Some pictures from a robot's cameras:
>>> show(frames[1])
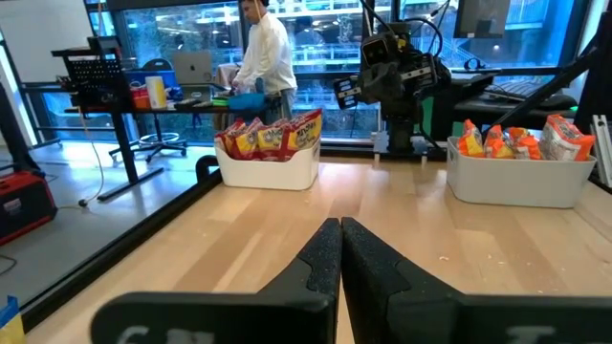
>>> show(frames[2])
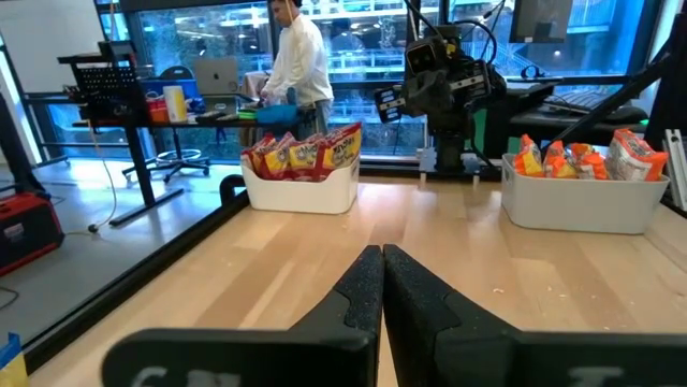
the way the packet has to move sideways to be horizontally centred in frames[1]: left.
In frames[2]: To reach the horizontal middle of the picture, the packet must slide left.
